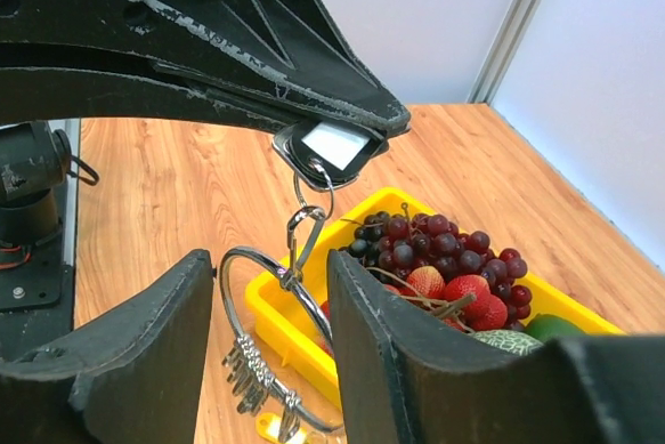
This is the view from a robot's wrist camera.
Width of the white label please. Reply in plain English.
Somewhere near 0.6 inches.
